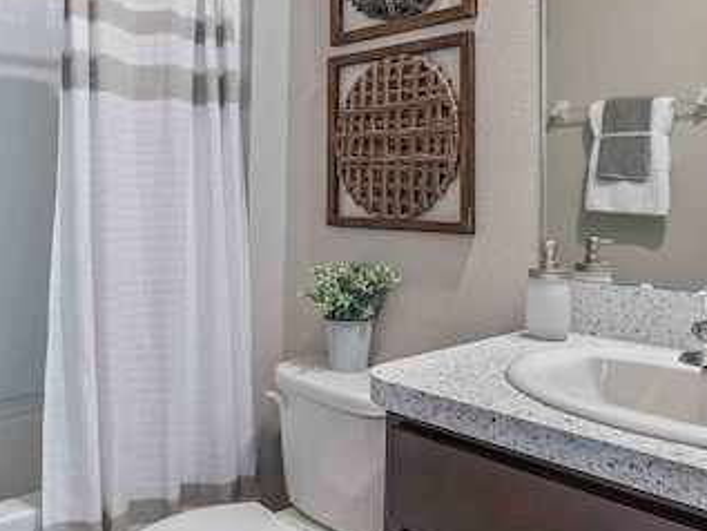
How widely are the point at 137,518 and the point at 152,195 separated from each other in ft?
2.56

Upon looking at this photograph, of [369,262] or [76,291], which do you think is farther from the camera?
[369,262]

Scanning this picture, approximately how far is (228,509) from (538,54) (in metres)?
1.23

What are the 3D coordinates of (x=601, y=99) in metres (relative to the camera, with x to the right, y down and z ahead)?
(0.49, -0.33, 1.30)

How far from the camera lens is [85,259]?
1.38 metres

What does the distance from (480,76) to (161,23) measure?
2.56ft

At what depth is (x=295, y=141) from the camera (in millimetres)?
1864

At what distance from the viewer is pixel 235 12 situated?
166 cm

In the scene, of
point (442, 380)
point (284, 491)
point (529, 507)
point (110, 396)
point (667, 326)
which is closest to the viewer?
point (529, 507)

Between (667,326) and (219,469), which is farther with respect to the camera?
(219,469)

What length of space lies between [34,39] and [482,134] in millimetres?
1510

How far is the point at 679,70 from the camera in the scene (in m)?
1.20

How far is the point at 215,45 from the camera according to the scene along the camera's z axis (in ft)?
5.31

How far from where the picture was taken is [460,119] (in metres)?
1.46

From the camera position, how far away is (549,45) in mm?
1340

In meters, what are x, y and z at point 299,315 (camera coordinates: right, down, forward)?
(-0.16, 0.14, 1.87)

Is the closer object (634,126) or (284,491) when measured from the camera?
(634,126)

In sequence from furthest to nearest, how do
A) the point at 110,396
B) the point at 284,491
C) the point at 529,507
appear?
the point at 284,491, the point at 110,396, the point at 529,507

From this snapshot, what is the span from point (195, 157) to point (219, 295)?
14.2 inches

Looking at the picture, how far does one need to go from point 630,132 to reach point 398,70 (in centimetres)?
57

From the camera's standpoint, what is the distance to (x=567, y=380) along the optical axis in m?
1.07

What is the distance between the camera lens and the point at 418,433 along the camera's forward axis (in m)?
0.92

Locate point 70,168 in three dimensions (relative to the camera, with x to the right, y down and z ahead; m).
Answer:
(-0.62, -0.21, 1.36)
